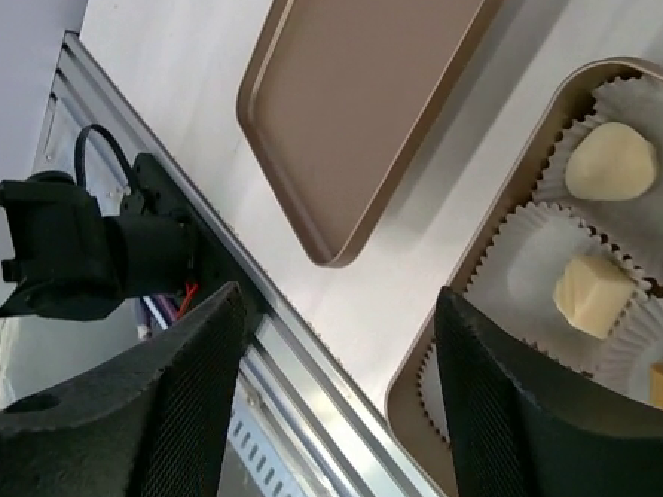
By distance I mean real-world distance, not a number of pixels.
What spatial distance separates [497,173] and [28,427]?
0.249 metres

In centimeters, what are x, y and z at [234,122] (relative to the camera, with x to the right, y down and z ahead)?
(-7.1, -9.1, 42.3)

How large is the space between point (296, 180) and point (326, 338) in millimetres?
102

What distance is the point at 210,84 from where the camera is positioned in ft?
1.445

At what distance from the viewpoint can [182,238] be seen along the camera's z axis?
44.0cm

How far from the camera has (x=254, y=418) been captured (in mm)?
428

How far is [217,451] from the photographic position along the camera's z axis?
12.4cm

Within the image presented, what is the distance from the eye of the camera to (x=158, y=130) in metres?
0.497

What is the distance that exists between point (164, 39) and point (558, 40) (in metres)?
0.340

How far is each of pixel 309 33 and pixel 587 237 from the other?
0.211 m

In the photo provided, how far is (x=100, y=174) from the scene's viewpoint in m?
0.574

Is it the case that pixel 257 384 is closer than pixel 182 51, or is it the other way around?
pixel 257 384

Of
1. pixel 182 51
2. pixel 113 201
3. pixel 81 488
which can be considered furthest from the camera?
pixel 113 201

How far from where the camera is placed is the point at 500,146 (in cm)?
27.8

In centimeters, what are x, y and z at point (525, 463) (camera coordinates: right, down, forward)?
(2.6, 2.9, 7.8)

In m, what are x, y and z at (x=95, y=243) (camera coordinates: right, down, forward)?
(-0.151, -0.003, 0.378)

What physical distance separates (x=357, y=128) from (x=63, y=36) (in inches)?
17.52

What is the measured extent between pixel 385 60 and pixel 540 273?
14.0 centimetres

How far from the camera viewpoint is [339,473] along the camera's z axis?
1.218 feet

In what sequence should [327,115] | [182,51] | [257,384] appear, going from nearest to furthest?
[327,115]
[257,384]
[182,51]

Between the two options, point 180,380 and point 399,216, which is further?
point 399,216

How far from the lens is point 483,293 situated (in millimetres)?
264

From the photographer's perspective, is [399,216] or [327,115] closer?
[399,216]
